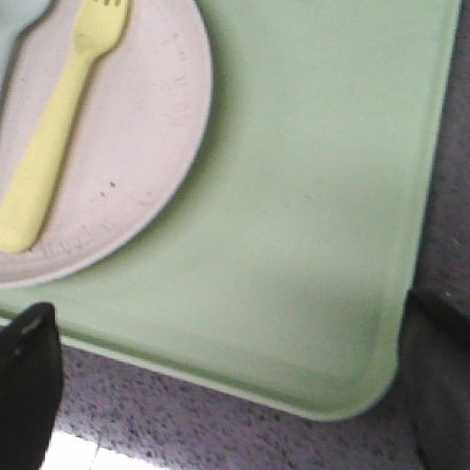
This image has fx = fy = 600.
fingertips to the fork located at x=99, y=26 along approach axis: 9.1 inches
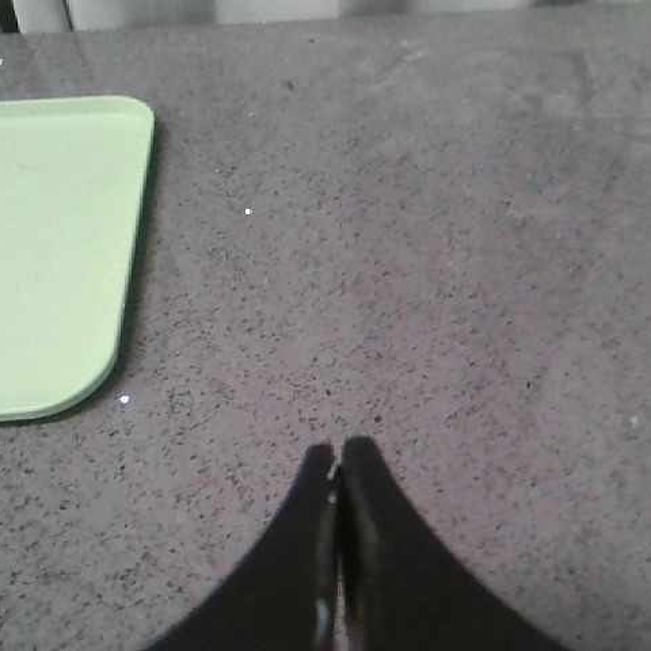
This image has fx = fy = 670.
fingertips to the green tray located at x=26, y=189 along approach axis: 12.6 inches
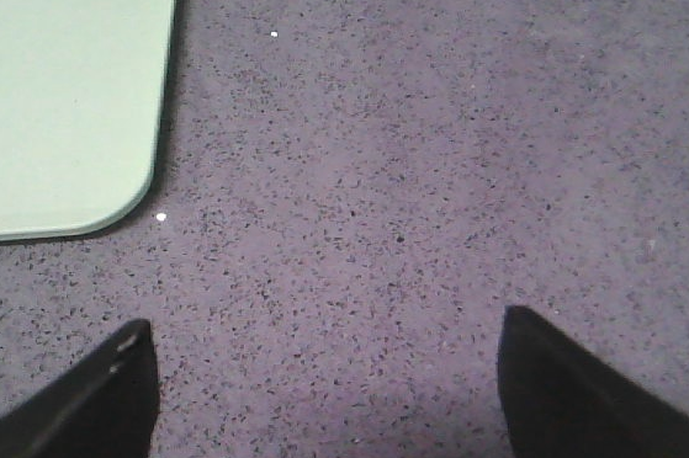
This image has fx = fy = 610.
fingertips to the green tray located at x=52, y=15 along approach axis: 12.3 inches
